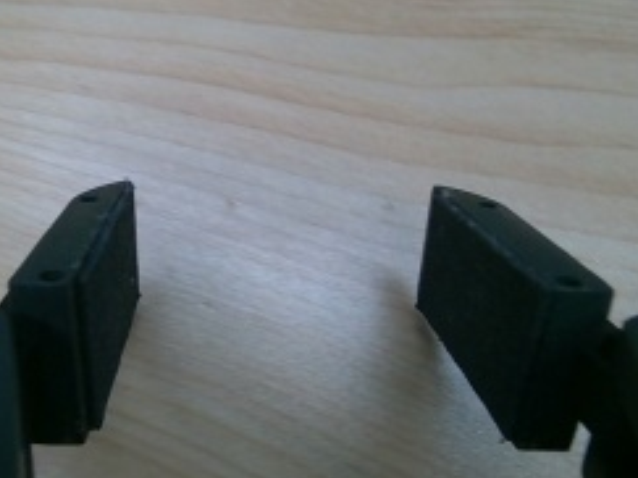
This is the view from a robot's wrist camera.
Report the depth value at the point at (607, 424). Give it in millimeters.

Around 70 millimeters.

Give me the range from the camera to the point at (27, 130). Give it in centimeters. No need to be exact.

The camera is 12 centimeters from the point at (27, 130).

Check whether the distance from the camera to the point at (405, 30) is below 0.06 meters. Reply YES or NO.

NO

